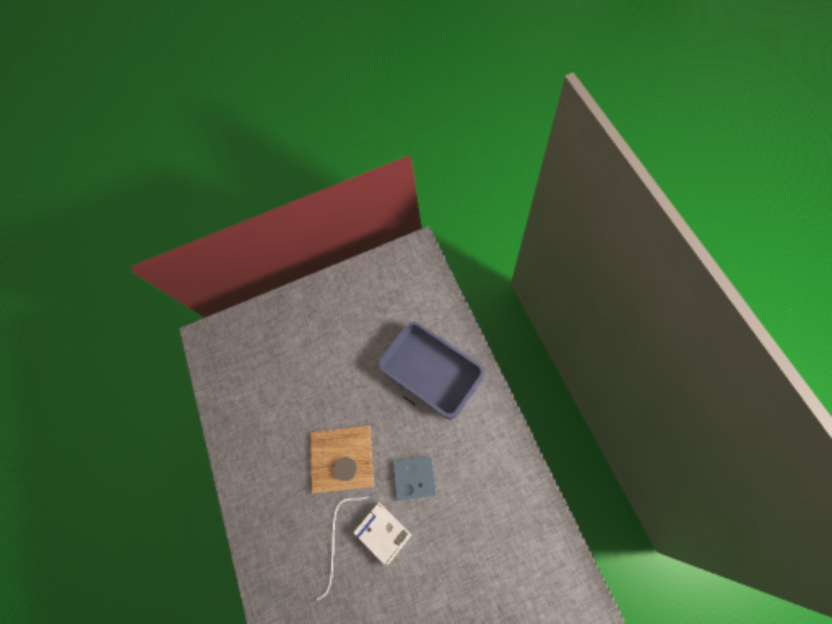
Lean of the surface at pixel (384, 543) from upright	90°
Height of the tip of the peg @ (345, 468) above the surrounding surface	1.0 centimeters
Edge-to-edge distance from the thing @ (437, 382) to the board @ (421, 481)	9.4 centimeters
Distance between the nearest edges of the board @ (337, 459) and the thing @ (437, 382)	12.3 centimeters
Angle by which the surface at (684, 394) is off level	90°
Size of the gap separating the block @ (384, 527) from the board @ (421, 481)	3.2 centimeters
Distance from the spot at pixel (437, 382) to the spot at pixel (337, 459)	30.4 centimeters
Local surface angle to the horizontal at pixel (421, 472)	1°
